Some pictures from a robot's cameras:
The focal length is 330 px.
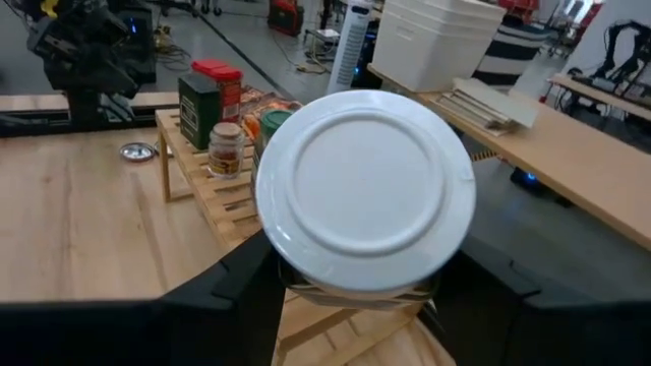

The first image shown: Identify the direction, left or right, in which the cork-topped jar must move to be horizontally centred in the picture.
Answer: right
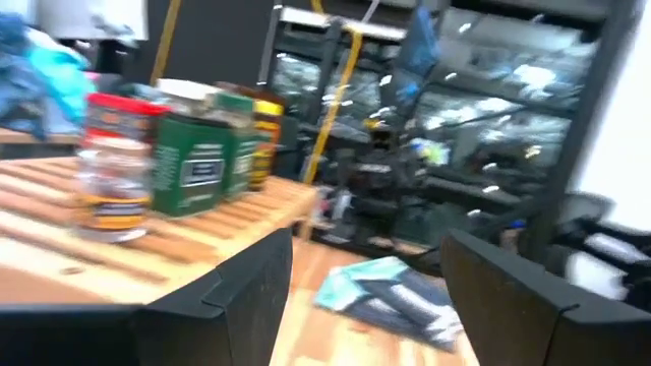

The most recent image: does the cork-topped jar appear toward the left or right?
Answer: left
